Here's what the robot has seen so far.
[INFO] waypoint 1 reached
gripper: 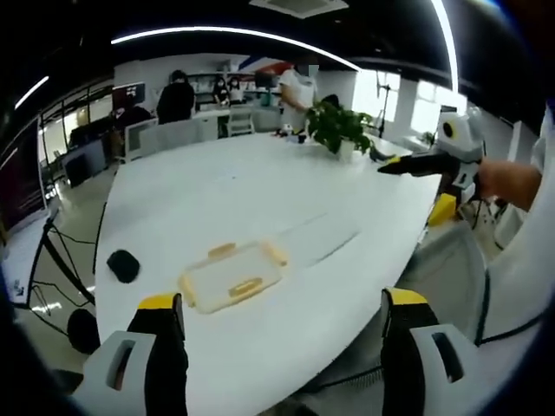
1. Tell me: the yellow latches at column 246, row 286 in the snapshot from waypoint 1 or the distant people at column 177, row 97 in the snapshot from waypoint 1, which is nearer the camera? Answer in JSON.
{"result": "yellow latches"}
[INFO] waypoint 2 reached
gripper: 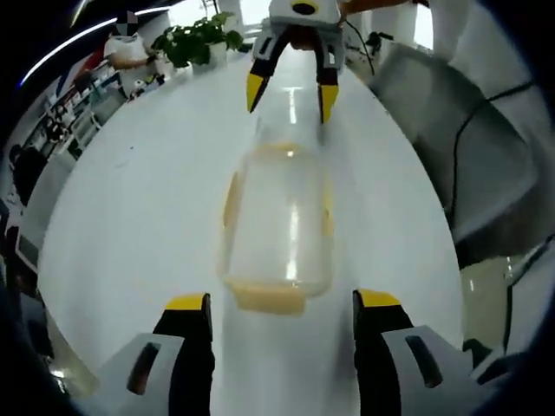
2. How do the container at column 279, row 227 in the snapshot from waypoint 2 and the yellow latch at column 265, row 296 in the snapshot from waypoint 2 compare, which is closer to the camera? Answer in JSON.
{"result": "yellow latch"}
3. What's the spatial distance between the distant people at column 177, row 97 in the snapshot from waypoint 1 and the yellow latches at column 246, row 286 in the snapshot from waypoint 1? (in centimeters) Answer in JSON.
{"result_cm": 236.8}
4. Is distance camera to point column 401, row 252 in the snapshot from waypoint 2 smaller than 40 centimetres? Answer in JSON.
{"result": true}
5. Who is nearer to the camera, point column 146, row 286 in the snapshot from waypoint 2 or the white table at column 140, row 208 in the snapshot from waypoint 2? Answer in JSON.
{"result": "point column 146, row 286 in the snapshot from waypoint 2"}
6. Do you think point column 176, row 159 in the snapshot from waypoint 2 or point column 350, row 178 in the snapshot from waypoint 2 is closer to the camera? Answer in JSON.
{"result": "point column 350, row 178 in the snapshot from waypoint 2"}
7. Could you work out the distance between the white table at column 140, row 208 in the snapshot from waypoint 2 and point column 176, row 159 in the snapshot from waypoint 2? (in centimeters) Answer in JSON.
{"result_cm": 10.2}
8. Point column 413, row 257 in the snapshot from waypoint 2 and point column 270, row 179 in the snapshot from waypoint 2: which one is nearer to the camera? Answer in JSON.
{"result": "point column 413, row 257 in the snapshot from waypoint 2"}
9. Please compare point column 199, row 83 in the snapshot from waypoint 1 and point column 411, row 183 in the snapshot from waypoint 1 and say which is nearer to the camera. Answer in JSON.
{"result": "point column 411, row 183 in the snapshot from waypoint 1"}
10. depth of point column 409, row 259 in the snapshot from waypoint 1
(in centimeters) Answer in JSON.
{"result_cm": 36.7}
